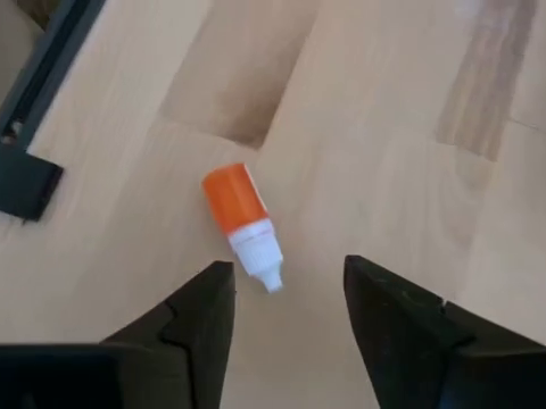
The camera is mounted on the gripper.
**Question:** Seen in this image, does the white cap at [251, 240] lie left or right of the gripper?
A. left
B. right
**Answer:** A

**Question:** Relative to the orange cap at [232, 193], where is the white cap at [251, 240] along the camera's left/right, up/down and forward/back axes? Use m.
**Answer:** right by 0.007 metres, down by 0.017 metres and back by 0.001 metres

